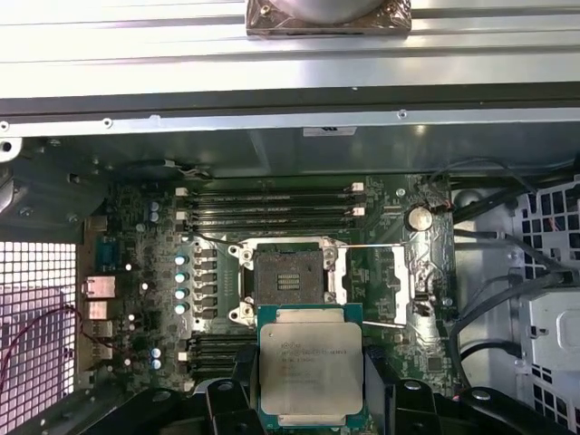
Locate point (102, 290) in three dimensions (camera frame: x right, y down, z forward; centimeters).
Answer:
(-14.6, 5.4, 28.2)

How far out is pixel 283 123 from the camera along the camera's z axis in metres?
0.167

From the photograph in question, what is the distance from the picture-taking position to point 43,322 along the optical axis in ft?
0.781

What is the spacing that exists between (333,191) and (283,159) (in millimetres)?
67

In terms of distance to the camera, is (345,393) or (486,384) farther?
(486,384)

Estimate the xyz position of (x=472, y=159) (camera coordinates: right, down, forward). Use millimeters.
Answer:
(139, -47, 269)

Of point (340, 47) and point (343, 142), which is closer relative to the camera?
point (343, 142)

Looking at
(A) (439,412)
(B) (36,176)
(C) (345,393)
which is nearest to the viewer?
(A) (439,412)

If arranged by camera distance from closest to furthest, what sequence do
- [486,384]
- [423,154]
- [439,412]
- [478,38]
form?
1. [439,412]
2. [423,154]
3. [486,384]
4. [478,38]

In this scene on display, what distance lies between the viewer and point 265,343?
151mm

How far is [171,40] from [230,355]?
301 mm

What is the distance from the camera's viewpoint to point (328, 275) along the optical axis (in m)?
0.302

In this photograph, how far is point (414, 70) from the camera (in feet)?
1.125

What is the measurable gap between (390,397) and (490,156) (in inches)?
8.68

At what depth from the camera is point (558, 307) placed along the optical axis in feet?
0.728

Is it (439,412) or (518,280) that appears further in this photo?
(518,280)

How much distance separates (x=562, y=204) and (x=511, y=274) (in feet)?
0.259

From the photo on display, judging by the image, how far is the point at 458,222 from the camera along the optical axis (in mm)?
320

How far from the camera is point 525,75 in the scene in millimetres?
338

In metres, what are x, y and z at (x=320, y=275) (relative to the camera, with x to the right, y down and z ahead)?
(0.027, 0.045, 0.304)

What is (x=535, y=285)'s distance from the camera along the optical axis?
0.235m

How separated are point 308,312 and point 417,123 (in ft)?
0.326

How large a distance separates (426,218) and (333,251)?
0.084 m
